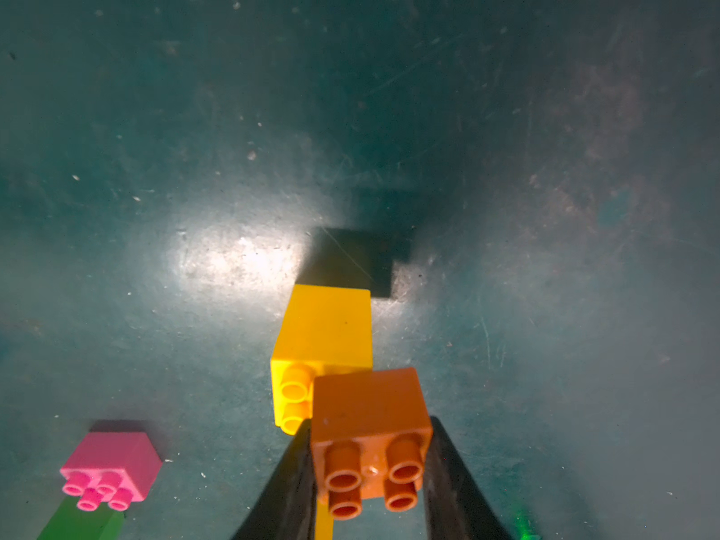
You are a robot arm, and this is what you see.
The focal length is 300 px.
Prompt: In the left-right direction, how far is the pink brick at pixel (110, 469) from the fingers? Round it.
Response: 13 cm left.

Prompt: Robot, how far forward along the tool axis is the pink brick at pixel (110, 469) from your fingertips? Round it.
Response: 3 cm.

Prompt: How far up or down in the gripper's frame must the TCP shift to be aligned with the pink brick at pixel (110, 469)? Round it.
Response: 7 cm down.

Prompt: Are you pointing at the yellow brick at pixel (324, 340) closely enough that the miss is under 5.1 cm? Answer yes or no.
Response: Yes.

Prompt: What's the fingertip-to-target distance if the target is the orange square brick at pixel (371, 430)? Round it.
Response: 3 cm.

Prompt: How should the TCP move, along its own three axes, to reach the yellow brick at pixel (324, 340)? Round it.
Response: 1 cm left, 2 cm up and 2 cm forward.

